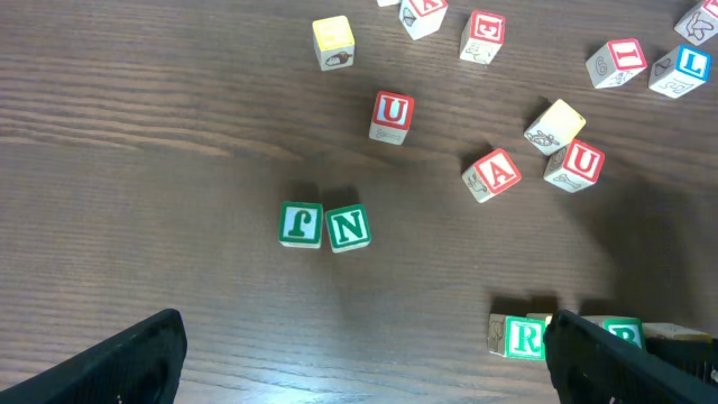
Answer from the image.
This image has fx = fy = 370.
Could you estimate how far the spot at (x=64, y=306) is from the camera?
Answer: About 10.7 in.
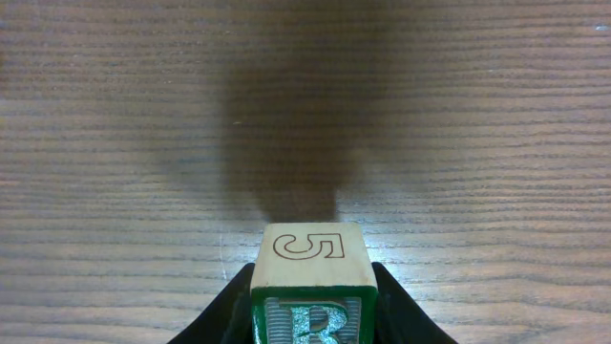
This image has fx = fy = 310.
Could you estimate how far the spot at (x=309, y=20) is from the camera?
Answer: About 4.6 in.
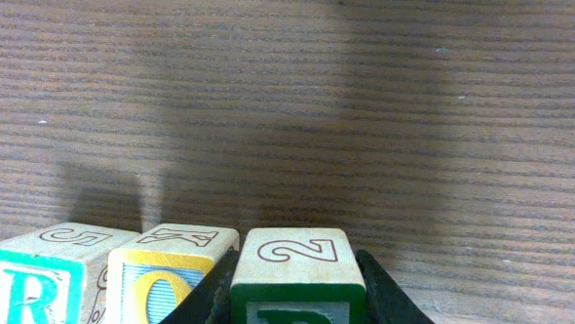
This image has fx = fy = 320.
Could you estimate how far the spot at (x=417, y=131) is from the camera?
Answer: About 4.3 in.
